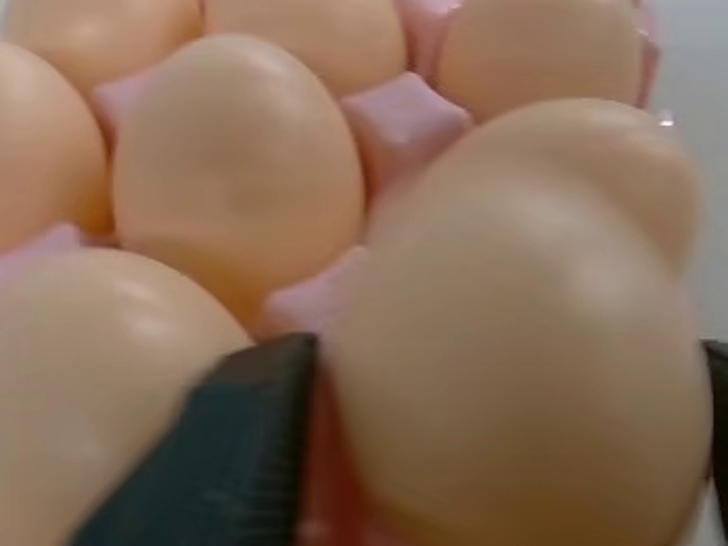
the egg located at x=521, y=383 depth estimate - 75 millimeters
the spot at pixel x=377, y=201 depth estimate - 127 millimeters
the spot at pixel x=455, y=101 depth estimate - 146 millimeters
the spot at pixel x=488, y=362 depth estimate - 76 millimeters
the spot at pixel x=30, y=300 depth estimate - 99 millimeters
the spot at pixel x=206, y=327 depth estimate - 100 millimeters
